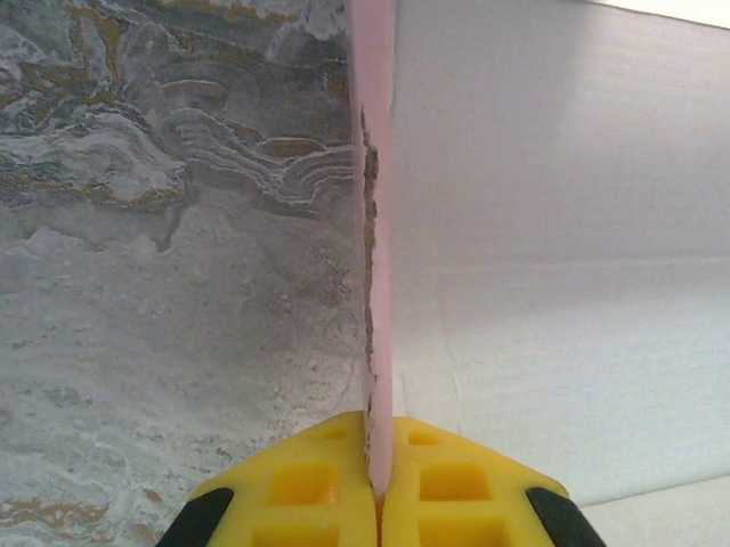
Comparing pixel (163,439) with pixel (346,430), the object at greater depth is pixel (163,439).
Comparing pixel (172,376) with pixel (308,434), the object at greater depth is pixel (172,376).
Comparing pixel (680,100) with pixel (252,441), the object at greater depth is pixel (680,100).
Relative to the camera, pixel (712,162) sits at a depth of 0.142 m.
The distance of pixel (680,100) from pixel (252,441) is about 0.164 m.
